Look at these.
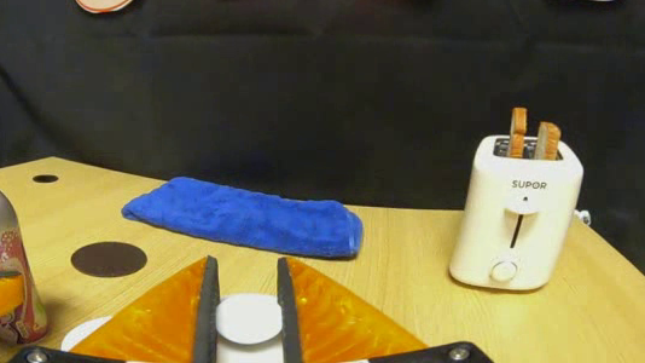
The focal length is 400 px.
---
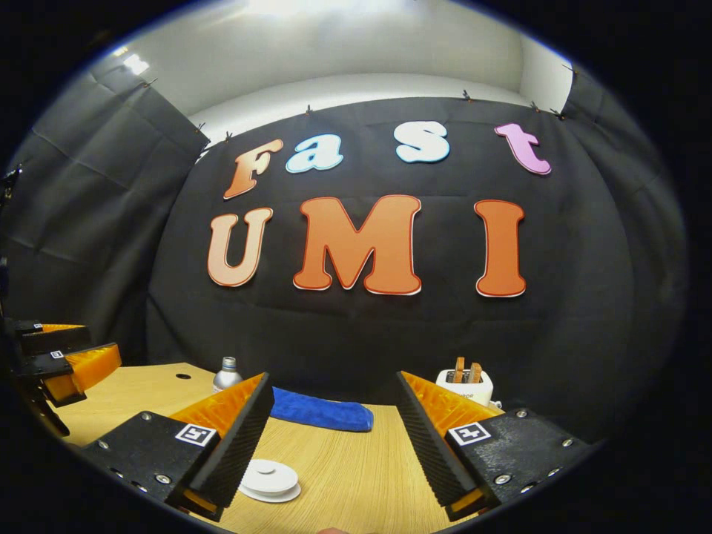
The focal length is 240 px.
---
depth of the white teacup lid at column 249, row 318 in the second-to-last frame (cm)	12
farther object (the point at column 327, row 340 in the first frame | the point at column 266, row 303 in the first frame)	point at column 266, row 303 in the first frame
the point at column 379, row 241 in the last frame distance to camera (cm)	63
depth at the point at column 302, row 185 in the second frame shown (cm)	75
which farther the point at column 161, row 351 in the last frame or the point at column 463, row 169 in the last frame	point at column 161, row 351 in the last frame
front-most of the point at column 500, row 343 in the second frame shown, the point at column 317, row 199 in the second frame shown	point at column 500, row 343 in the second frame shown
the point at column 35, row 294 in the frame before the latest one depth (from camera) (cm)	24
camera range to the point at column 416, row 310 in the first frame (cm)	37
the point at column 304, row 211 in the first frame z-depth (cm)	58
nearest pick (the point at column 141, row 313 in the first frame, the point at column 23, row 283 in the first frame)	point at column 141, row 313 in the first frame
